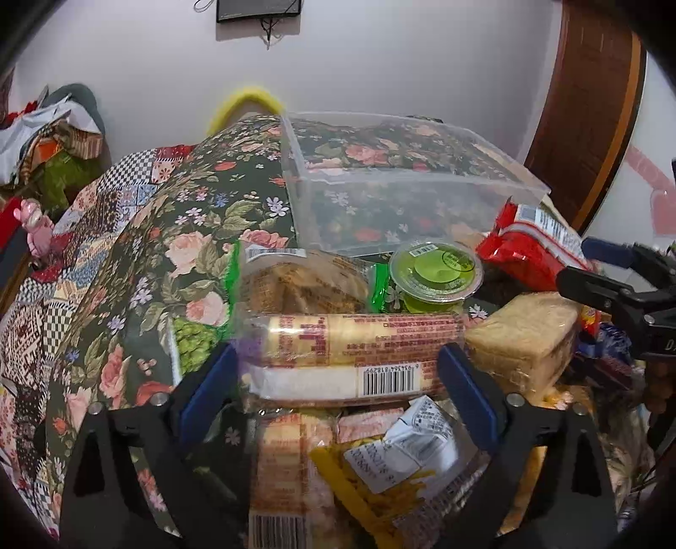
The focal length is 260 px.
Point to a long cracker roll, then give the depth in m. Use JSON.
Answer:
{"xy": [359, 342], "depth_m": 0.111}

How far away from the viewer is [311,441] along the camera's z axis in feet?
0.312

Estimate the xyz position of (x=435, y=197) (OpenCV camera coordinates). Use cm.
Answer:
(6.8, -5.3, 16.8)

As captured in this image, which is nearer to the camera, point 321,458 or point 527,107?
point 321,458

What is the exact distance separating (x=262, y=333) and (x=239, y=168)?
0.254 m

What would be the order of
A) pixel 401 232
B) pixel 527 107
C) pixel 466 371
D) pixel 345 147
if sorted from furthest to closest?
1. pixel 527 107
2. pixel 345 147
3. pixel 401 232
4. pixel 466 371

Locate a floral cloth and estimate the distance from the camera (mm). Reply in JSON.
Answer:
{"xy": [177, 236], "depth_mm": 204}

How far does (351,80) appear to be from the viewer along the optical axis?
112.1 centimetres

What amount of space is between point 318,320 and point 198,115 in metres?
1.446

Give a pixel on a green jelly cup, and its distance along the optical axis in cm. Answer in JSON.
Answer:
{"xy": [435, 270], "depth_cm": 14.5}

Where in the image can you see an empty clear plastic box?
(405, 178)

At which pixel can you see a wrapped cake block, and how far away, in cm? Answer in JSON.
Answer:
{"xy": [524, 333], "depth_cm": 10.1}

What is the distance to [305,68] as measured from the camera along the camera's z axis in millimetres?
1014

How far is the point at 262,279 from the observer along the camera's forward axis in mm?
134

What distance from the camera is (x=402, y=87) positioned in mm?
1193

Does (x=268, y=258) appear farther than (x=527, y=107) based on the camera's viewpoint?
No

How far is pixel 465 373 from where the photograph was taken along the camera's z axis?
8.2 centimetres

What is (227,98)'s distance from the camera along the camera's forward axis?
1022 mm

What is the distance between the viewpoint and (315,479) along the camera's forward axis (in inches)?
3.22

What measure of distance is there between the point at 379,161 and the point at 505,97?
1.905 metres

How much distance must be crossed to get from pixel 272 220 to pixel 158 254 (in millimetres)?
109

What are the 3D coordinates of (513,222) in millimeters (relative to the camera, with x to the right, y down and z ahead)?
(134, -39, 163)
